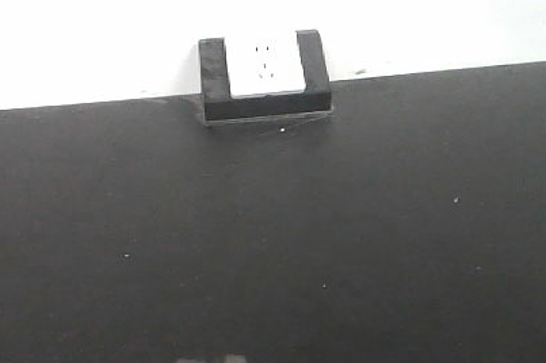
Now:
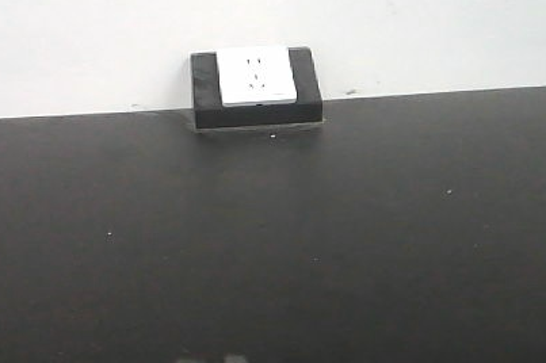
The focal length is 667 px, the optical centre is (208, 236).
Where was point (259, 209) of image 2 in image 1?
[270, 223]
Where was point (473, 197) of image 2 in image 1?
[478, 207]
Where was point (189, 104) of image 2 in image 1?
[198, 91]
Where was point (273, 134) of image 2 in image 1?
[282, 128]
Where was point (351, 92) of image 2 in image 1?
[361, 72]
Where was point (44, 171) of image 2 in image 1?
[58, 176]
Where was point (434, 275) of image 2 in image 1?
[438, 304]
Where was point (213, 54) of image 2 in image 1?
[221, 41]
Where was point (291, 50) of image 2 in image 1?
[300, 34]
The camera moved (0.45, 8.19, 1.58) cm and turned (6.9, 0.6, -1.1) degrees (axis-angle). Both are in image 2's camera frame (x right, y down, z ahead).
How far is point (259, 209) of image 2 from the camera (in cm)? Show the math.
Same point in image 1: (270, 223)
Lens distortion: small
With the camera's turn undone = (270, 223) rotated by (-6.9, -0.6, 1.1) degrees = (263, 305)
Disparity in y = 305 - 209 = 96 px
Pixels from centre = 305 - 236 = 69 px
Depth = (focal length * move down - pixels from centre * move ahead) / disparity = (667 * 8.19 - 69 * 1.58) / 96 = (5462.73 - 109.02) / 96 = 5353.71 / 96 = 55.8 cm
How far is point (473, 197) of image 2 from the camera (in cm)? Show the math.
Same point in image 1: (478, 207)
Lens distortion: small
With the camera's turn undone = (478, 207) rotated by (-6.9, -0.6, 1.1) degrees = (470, 293)
Disparity in y = 293 - 197 = 96 px
Pixels from centre = 293 - 236 = 57 px
Depth = (focal length * move down - pixels from centre * move ahead) / disparity = (667 * 8.19 - 57 * 1.58) / 96 = (5462.73 - 90.06) / 96 = 5372.67 / 96 = 56.0 cm
